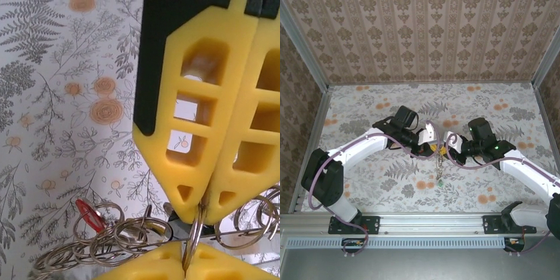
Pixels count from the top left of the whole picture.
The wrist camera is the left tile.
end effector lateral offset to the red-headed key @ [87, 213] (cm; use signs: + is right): -8.9
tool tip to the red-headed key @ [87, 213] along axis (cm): 12.9
